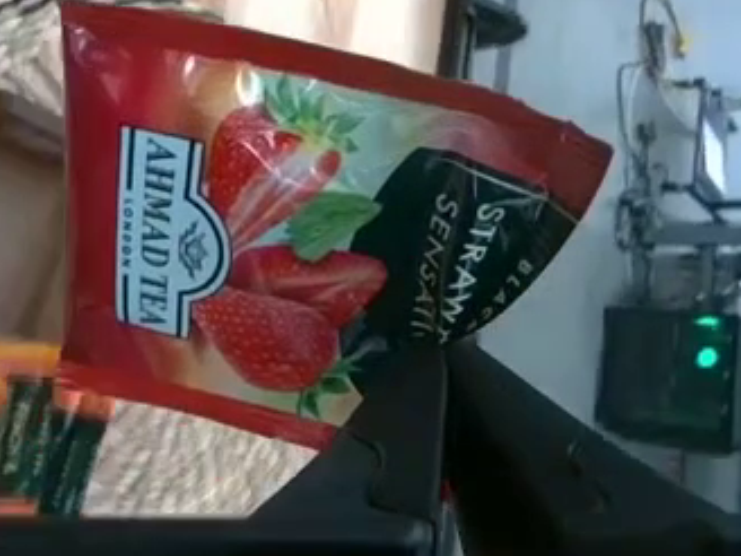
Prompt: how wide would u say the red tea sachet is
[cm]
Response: About 6.4 centimeters

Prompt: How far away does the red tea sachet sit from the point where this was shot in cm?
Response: About 9.8 centimeters

